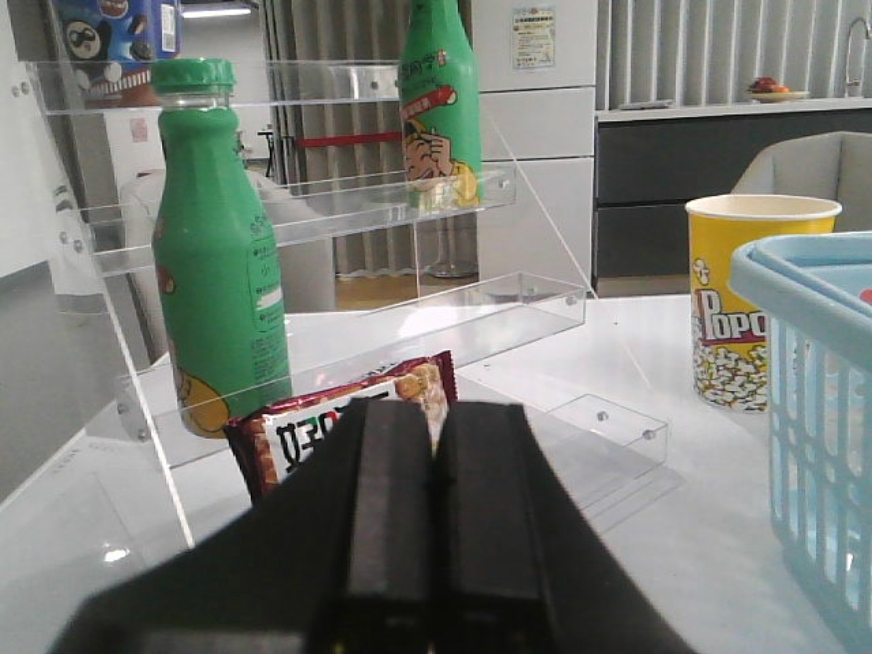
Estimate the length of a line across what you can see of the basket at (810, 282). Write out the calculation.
True size: about 19.9 cm
Opposite edges: (801, 236), (801, 582)
Size in the image = 582 - 236 = 346 px
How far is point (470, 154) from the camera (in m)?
0.540
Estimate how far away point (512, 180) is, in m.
0.552
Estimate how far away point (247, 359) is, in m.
0.374
